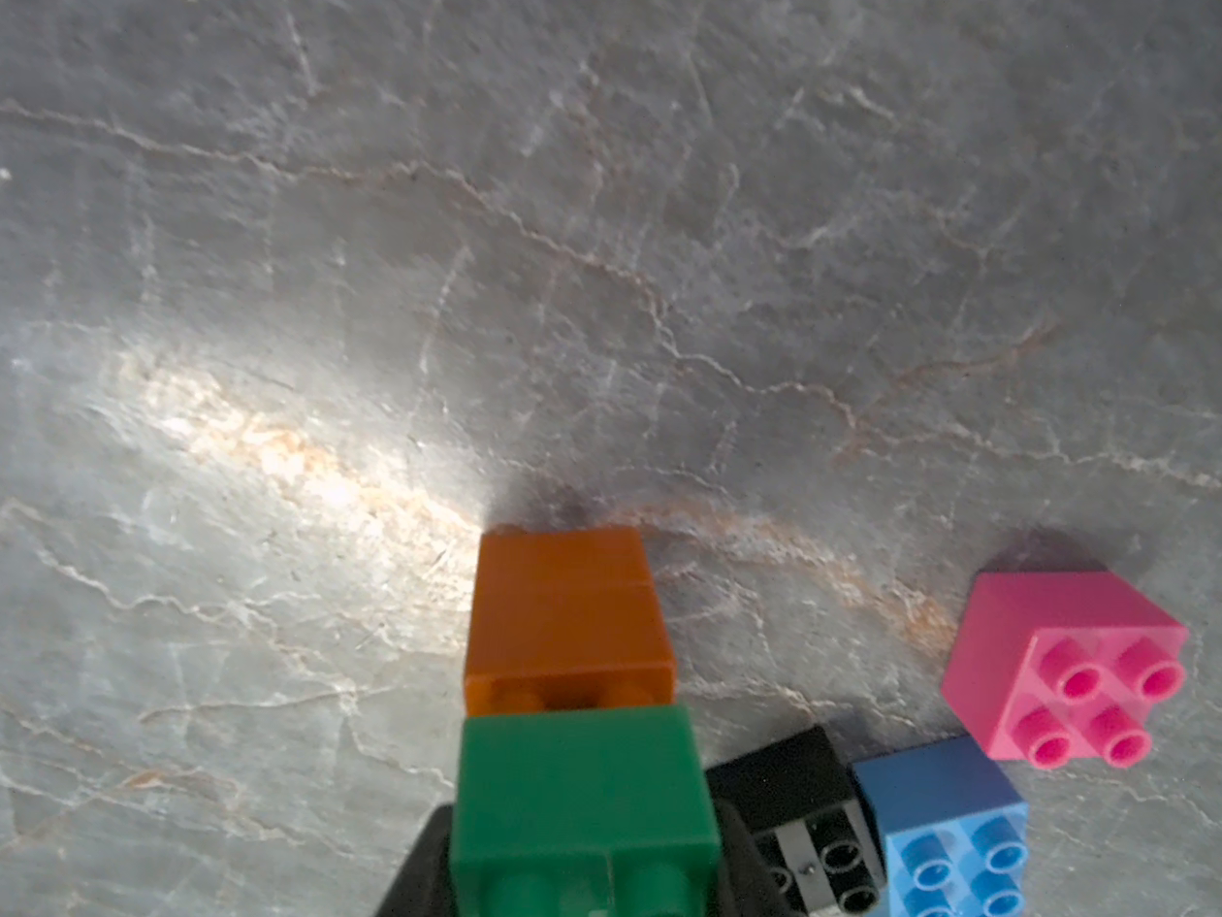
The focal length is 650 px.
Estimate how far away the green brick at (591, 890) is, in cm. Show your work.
Real size ~ 3.0 cm
Edge pixels: (456, 890), (708, 890)
Size in pixels = 708 - 456 = 252 px
Distance = focal length * real size / size in pixels = 650 * 3.0 / 252 = 7.7 cm
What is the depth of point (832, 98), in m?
0.101
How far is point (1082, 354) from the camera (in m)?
0.121
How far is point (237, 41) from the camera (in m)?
0.092
